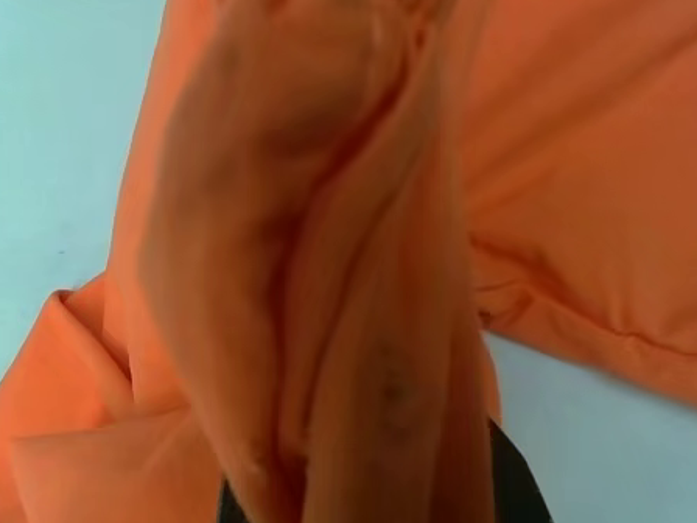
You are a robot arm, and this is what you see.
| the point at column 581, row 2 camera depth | 0.18 meters |
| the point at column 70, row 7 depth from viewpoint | 0.22 meters |
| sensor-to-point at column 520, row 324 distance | 0.18 meters |
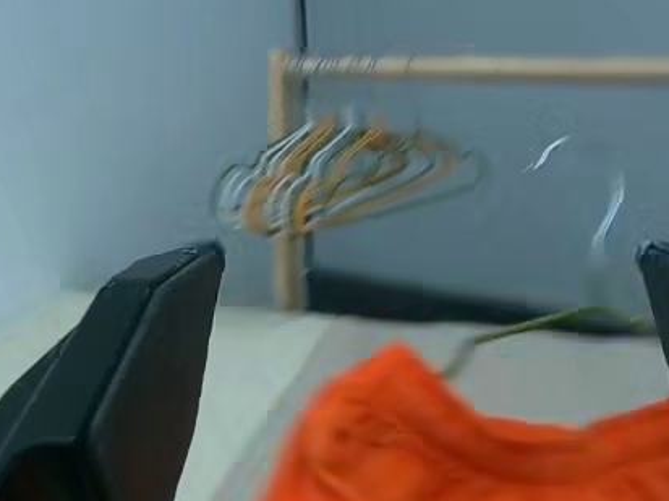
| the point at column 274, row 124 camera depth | 0.77 meters |
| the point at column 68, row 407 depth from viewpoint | 0.06 meters |
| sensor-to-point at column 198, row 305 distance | 0.09 meters |
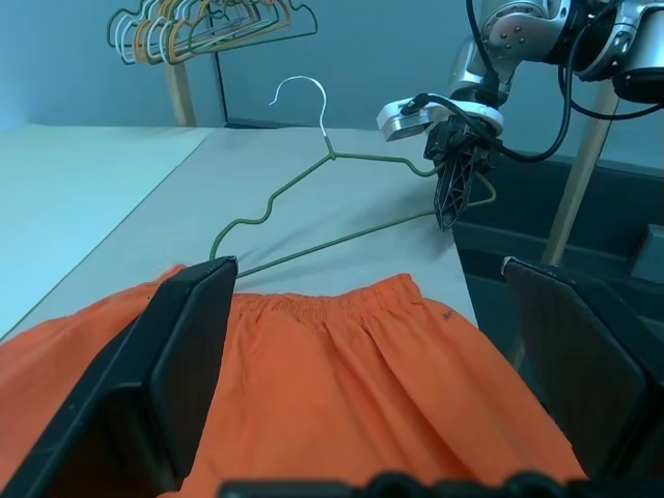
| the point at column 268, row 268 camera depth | 0.40 meters |
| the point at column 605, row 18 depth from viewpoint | 0.35 meters |
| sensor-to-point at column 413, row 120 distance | 0.40 meters |
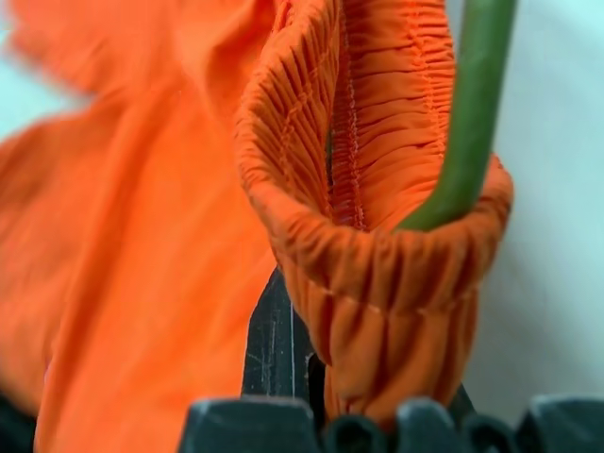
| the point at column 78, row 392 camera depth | 0.19 meters |
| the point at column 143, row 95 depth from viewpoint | 0.22 meters |
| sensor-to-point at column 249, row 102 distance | 0.07 meters |
